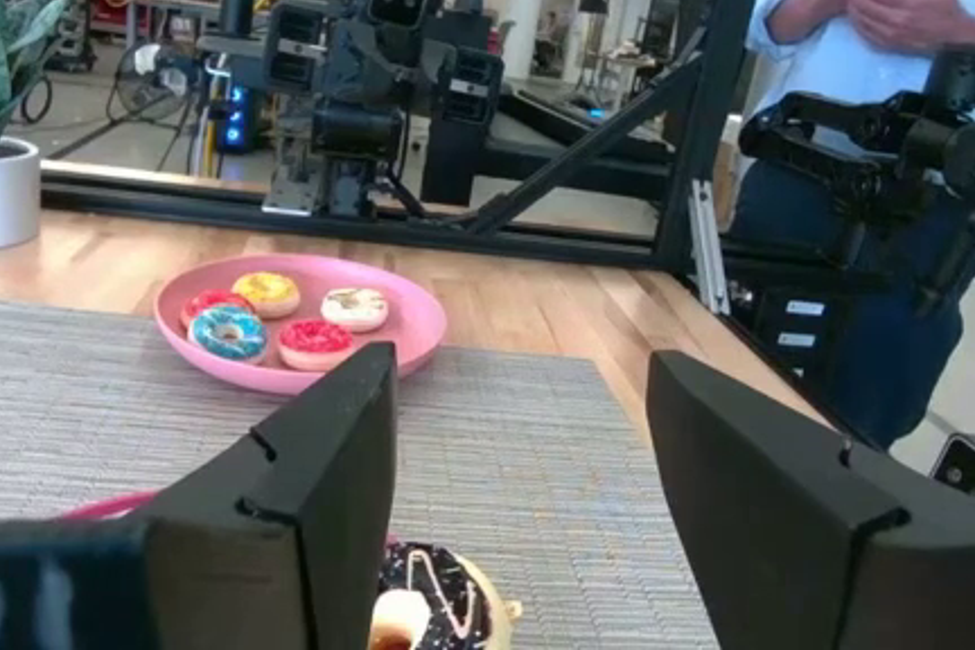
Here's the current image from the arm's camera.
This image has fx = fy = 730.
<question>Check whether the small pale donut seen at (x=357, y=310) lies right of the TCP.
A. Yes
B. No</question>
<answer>B.</answer>
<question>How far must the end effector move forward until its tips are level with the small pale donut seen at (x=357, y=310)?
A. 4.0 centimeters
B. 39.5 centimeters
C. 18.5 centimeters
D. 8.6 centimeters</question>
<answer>B.</answer>
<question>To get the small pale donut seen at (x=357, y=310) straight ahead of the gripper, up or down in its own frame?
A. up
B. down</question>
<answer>B.</answer>
